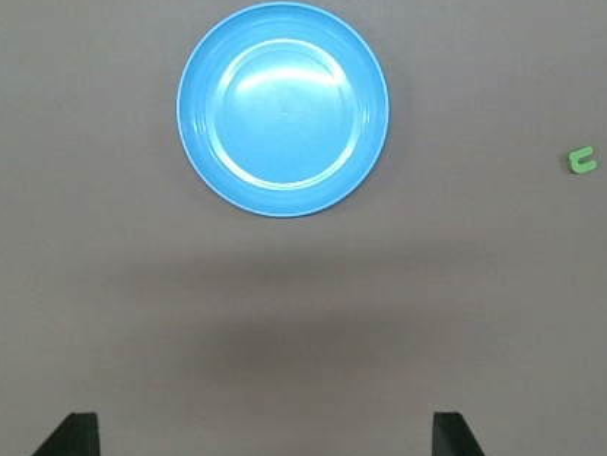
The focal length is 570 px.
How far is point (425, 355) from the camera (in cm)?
58.4
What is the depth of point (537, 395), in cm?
59.1
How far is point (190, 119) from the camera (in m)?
0.532
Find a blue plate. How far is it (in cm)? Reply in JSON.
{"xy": [285, 103], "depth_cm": 54.4}
